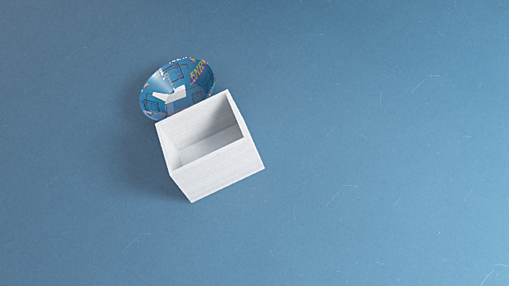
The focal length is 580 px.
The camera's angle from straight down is 40°.
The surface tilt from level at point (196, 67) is 49°.
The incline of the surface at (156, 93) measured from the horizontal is 48°.
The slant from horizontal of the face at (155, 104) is 48°.
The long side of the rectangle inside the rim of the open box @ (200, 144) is 4.0 inches.
